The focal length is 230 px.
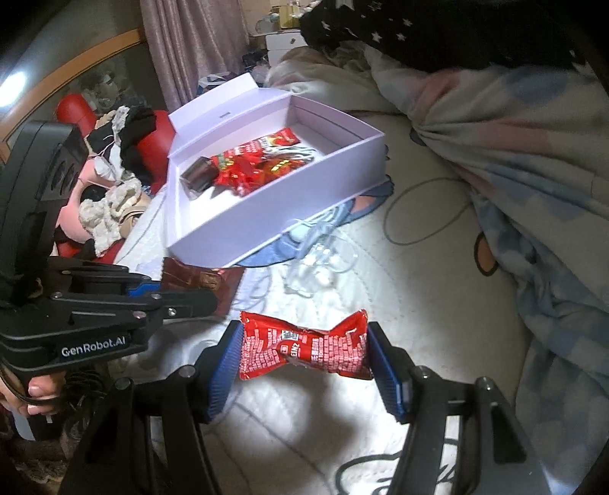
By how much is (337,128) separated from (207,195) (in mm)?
194

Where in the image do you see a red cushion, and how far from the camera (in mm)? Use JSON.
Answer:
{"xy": [157, 147], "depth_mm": 552}

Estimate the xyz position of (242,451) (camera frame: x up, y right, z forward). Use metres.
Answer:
(-0.142, -0.046, 0.135)

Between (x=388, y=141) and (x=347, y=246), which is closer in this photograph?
(x=347, y=246)

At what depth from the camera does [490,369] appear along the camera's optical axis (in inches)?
4.95

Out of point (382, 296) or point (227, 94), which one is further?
point (227, 94)

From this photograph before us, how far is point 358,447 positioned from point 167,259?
0.183 m

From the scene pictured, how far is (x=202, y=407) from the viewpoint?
6.2cm

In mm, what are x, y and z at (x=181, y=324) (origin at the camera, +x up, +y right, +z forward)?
(-57, -117, 202)

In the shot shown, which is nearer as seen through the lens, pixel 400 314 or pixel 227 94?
pixel 400 314

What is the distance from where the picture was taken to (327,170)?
19.4 centimetres

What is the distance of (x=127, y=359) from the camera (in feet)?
0.602

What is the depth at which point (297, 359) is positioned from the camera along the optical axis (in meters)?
0.111

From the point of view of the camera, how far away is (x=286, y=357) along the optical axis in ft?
0.372

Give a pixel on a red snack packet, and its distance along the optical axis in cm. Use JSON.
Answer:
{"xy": [304, 348], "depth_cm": 11.1}

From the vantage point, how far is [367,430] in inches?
5.06

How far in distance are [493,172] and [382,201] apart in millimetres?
119

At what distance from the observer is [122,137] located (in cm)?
51.8

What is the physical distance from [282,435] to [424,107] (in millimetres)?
358

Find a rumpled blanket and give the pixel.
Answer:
[513,152]
